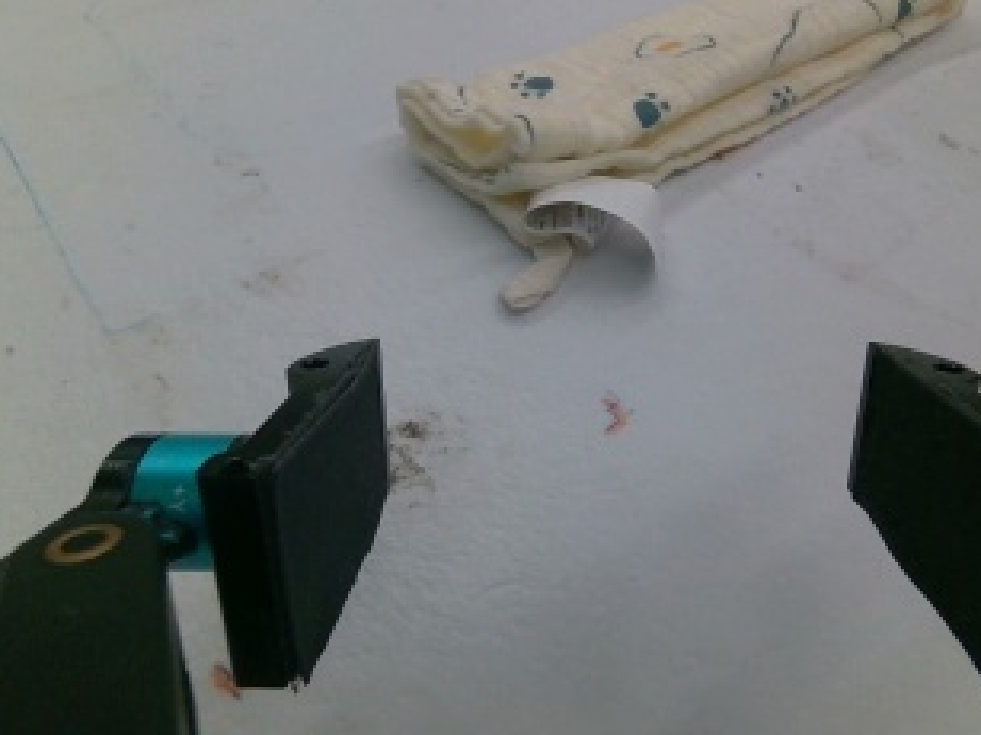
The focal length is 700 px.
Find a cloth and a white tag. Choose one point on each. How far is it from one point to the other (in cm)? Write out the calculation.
Cloth: pixel (640, 103), depth ~ 22.5 cm
White tag: pixel (579, 209), depth ~ 20.6 cm
Gap across the image ~ 4.3 cm
Depth gap = 22.5 - 20.6 = 1.9 cm
Total distance = sqrt(gap across the image**2 + depth gap**2) = sqrt(4.3**2 + 1.9**2) = 4.7 cm
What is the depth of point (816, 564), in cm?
15.2
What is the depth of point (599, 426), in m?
0.173
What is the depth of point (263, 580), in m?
0.068
